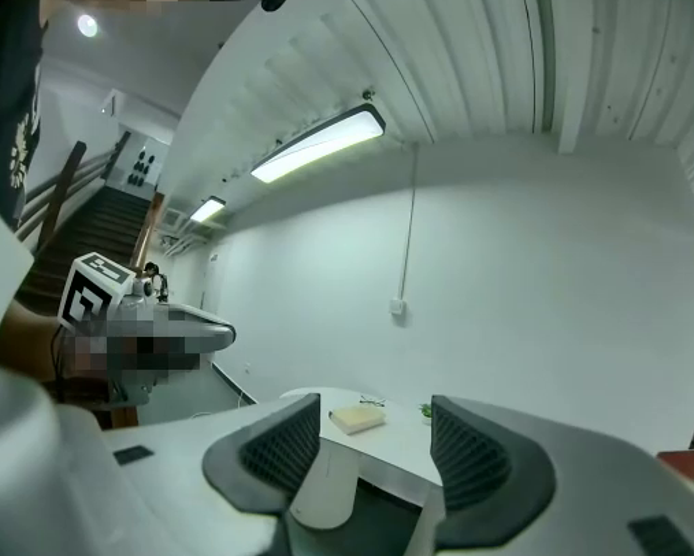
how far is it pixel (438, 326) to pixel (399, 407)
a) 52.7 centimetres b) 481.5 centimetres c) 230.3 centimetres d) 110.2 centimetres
a) 52.7 centimetres

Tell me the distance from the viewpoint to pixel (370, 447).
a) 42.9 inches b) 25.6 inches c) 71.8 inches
b) 25.6 inches

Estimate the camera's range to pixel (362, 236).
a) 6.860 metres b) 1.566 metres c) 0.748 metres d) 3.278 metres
b) 1.566 metres

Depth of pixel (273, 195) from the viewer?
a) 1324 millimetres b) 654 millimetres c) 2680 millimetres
c) 2680 millimetres

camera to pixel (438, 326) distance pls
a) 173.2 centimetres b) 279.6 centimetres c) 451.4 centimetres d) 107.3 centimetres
d) 107.3 centimetres

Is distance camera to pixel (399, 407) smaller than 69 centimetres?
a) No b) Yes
a) No

